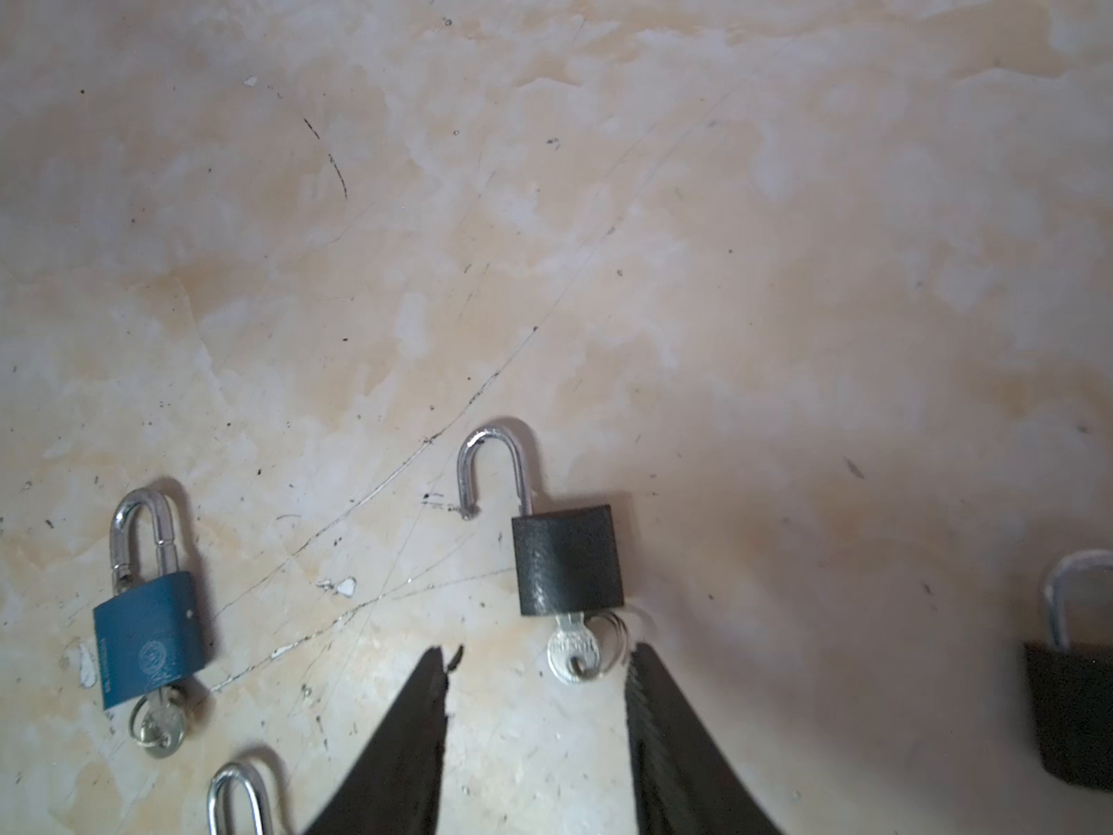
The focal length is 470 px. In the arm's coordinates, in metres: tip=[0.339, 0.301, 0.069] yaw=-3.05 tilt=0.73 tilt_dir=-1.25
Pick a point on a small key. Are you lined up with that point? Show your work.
Small key: at (571, 650)
Spot straight below the gripper: (563, 628)
Gap right in the picture ≈ 0.002 m
Gap up in the picture ≈ -0.006 m
Picture right, in the arm's axes = (cos(yaw), sin(yaw)) = (cos(-3.05), sin(-3.05)) = (-0.996, -0.091)
Picture up, in the arm's axes = (-sin(yaw), cos(yaw)) = (0.091, -0.996)
Move = gap right × picture right + gap up × picture up = 0.002 × (-0.996, -0.091) + (-0.006) × (0.091, -0.996) = (-0.003, 0.006) m
Target = tip + move = (0.339, 0.301) + (-0.003, 0.006) = (0.336, 0.307) m
Distance to move = √((-0.003)² + 0.006²) = 0.007 m
Lined up (within 0.02 m)? 0.007 < 0.02, so yes
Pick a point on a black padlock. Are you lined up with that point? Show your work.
Black padlock: at (567, 562)
Spot straight below the gripper: (563, 628)
Gap right in the picture ≈ 0.003 m
Gap up in the picture ≈ 0.019 m
Picture right, in the arm's axes = (cos(yaw), sin(yaw)) = (cos(-3.05), sin(-3.05)) = (-0.996, -0.091)
Picture up, in the arm's axes = (-sin(yaw), cos(yaw)) = (0.091, -0.996)
Move = gap right × picture right + gap up × picture up = 0.003 × (-0.996, -0.091) + 0.019 × (0.091, -0.996) = (-0.001, -0.019) m
Target = tip + move = (0.339, 0.301) + (-0.001, -0.019) = (0.338, 0.282) m
Distance to move = √((-0.001)² + (-0.019)²) = 0.019 m
Lined up (within 0.02 m)? 0.019 < 0.02, so yes
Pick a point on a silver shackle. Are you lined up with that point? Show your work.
Silver shackle: at (146, 498)
Spot straight below the gripper: (563, 628)
Gap right in the picture ≈ -0.163 m
Gap up in the picture ≈ 0.041 m
Picture right, in the arm's axes = (cos(yaw), sin(yaw)) = (cos(-3.05), sin(-3.05)) = (-0.996, -0.091)
Picture up, in the arm's axes = (-sin(yaw), cos(yaw)) = (0.091, -0.996)
Move = gap right × picture right + gap up × picture up = -0.163 × (-0.996, -0.091) + 0.041 × (0.091, -0.996) = (0.166, -0.026) m
Target = tip + move = (0.339, 0.301) + (0.166, -0.026) = (0.505, 0.275) m
Distance to move = √(0.166² + (-0.026)²) = 0.168 m
Lined up (within 0.02 m)? 0.168 ≥ 0.02, so no
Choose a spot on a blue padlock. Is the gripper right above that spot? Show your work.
Blue padlock: at (146, 623)
Spot straight below the gripper: (563, 628)
Gap right in the picture ≈ -0.149 m
Gap up in the picture ≈ -0.001 m
Picture right, in the arm's axes = (cos(yaw), sin(yaw)) = (cos(-3.05), sin(-3.05)) = (-0.996, -0.091)
Picture up, in the arm's axes = (-sin(yaw), cos(yaw)) = (0.091, -0.996)
Move = gap right × picture right + gap up × picture up = -0.149 × (-0.996, -0.091) + (-0.001) × (0.091, -0.996) = (0.148, 0.015) m
Target = tip + move = (0.339, 0.301) + (0.148, 0.015) = (0.487, 0.316) m
Distance to move = √(0.148² + 0.015²) = 0.149 m
Lined up (within 0.02 m)? 0.149 ≥ 0.02, so no
